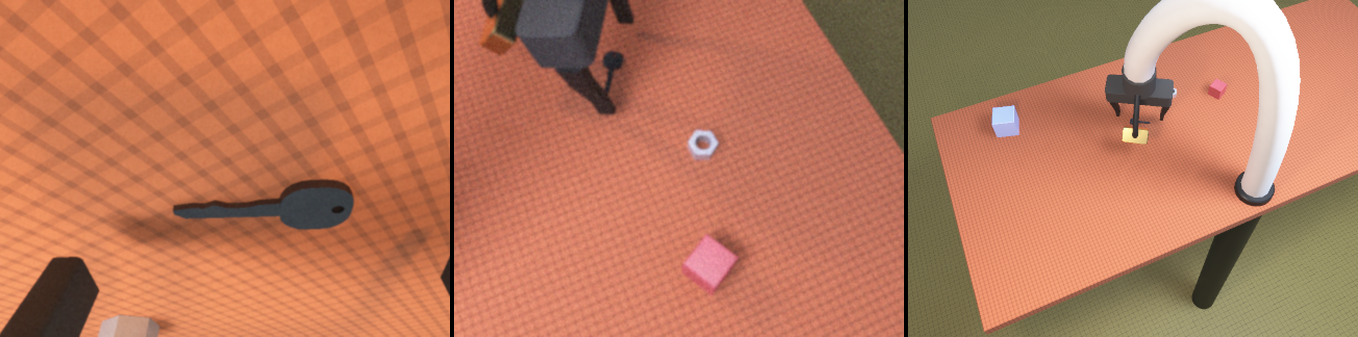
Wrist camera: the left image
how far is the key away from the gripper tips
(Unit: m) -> 0.019m
